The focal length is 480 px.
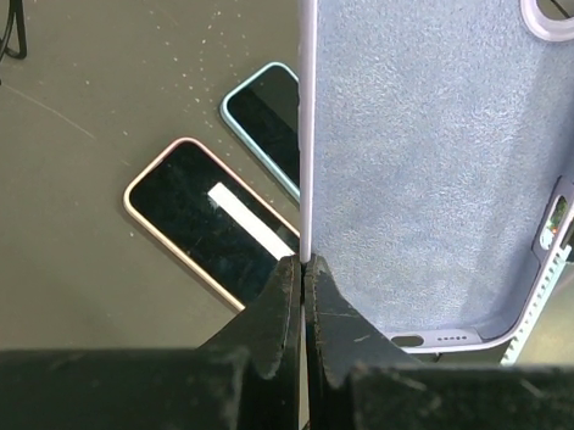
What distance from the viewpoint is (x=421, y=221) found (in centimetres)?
13.8

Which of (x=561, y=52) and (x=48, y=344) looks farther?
(x=48, y=344)

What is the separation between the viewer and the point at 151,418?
3.2 cm

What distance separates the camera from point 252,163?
15.50 inches

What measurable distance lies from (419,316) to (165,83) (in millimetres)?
298

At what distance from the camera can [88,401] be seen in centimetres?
3.3

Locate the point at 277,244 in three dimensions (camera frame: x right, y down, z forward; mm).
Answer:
(-7, 23, 373)

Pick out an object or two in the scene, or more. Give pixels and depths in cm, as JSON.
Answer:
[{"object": "teal-rimmed phone", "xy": [265, 116], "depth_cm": 39.7}, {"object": "lilac phone case", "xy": [441, 122], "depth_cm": 11.8}, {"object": "pink-rimmed phone", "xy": [210, 219], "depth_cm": 35.9}]

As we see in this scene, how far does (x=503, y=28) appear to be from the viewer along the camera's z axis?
10.3 centimetres

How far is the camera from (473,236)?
0.465ft

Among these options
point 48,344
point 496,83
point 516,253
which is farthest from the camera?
point 48,344

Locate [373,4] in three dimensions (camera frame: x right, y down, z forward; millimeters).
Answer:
(18, -45, 100)

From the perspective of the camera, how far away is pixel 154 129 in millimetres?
372

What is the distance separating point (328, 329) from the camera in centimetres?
8.9

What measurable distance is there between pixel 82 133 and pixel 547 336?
0.450 m

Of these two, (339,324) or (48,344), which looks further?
(48,344)

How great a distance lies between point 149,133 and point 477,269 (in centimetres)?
28.8

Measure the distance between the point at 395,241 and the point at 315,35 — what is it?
0.070 meters
